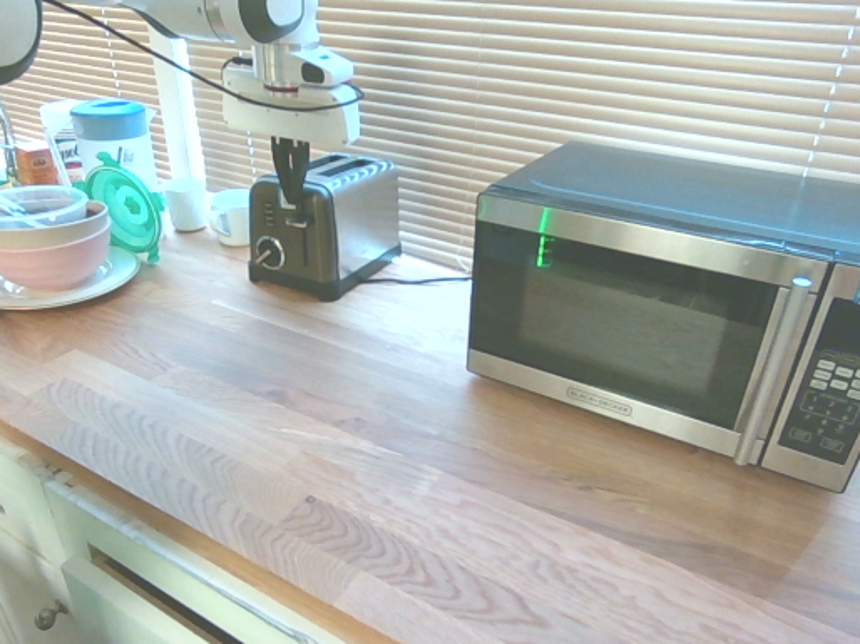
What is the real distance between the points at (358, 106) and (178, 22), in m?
0.234
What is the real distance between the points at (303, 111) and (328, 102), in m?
0.040
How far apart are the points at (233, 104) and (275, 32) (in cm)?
18.8
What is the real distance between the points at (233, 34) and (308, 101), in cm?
14.1
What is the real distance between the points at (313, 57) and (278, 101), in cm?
8.7
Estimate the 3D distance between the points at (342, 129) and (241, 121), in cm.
15.9
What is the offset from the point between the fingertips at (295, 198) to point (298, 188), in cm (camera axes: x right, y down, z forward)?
0.9, -0.9, -2.3
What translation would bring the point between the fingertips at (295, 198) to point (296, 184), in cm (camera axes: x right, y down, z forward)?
0.7, -1.4, -2.5
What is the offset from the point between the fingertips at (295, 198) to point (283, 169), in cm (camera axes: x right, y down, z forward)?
-1.2, -3.4, -2.8
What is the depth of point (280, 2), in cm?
73.1
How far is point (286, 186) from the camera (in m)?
0.947
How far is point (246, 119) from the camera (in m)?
0.911
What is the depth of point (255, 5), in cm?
70.9
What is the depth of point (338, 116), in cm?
84.8
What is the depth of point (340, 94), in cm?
83.0
